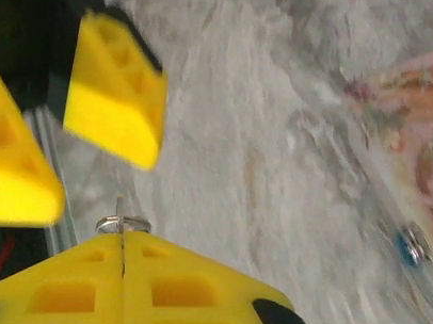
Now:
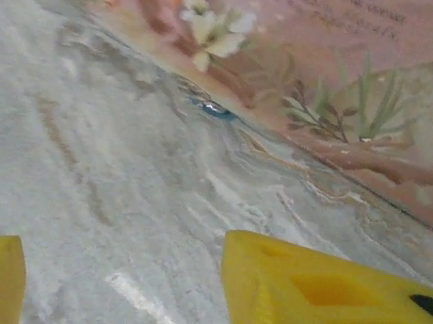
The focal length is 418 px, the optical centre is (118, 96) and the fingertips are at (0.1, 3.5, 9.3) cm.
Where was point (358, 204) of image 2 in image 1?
out of view
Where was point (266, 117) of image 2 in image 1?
out of view
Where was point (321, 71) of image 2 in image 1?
out of view
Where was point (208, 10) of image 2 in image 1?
out of view
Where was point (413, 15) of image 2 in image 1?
out of view
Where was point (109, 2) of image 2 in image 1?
[392, 147]
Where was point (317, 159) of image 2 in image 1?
out of view
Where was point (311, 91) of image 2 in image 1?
out of view
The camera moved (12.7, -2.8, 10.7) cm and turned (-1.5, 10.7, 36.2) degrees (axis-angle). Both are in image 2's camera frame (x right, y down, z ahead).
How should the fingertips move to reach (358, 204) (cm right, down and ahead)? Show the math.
In image 1: out of view, so can't triangulate
Depth by eye: about 21.6 cm
Right of the camera = (x - centre x) * depth / focal length = (358 - 118) * 21.6 / 418 = 12.4 cm
Down from the camera = (y - centre y) * depth / focal length = (204 - 96) * 21.6 / 418 = 5.6 cm
Offset = (right, down, depth) - fingertips = (12.4, 5.6, 21.6) - (0.1, 3.5, 9.3) = (12.3, 2.1, 12.3) cm
Between the fingers? no
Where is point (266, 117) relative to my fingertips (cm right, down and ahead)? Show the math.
In image 1: out of view, so can't triangulate
Depth by eye: about 16.6 cm
Right of the camera = (x - centre x) * depth / focal length = (266 - 118) * 16.6 / 418 = 5.9 cm
Down from the camera = (y - centre y) * depth / focal length = (117 - 96) * 16.6 / 418 = 0.8 cm
Offset = (right, down, depth) - fingertips = (5.9, 0.8, 16.6) - (0.1, 3.5, 9.3) = (5.8, -2.7, 7.3) cm
Between the fingers? no
